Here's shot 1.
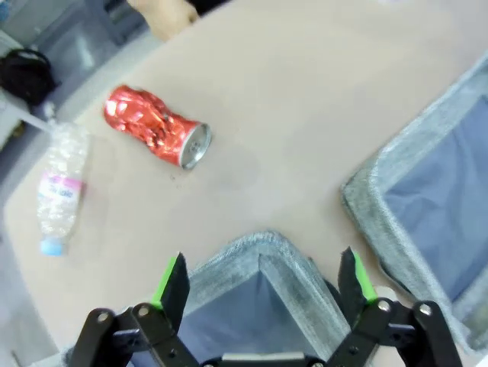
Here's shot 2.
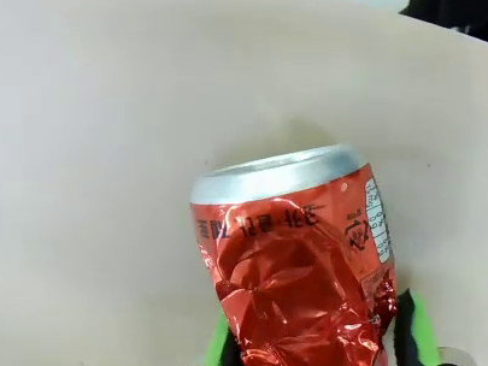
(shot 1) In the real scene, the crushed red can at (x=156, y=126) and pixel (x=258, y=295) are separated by 197 millimeters, point to point.
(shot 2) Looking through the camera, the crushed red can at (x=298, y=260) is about 106 millimeters away.
